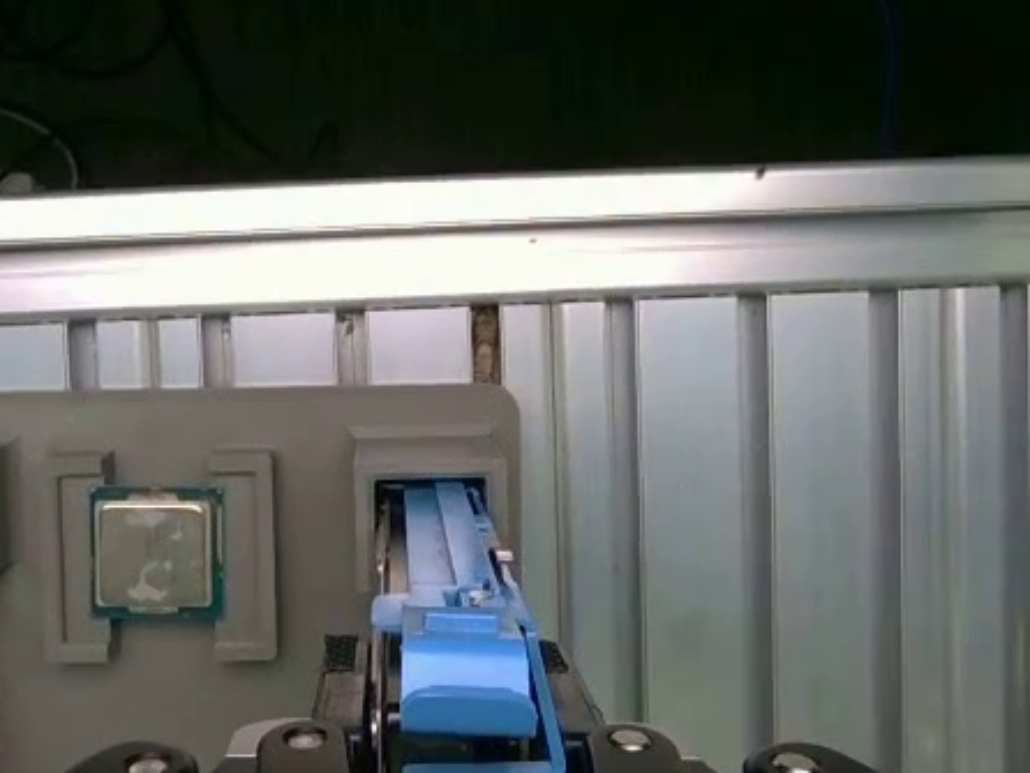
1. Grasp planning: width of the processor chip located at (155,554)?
That'd be about 3.6 centimetres.
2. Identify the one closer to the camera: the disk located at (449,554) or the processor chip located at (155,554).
It looks like the disk is nearer.
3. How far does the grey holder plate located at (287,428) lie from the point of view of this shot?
Looks like 26.2 centimetres.
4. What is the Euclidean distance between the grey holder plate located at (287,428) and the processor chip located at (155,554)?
Best guess: 5.0 centimetres.
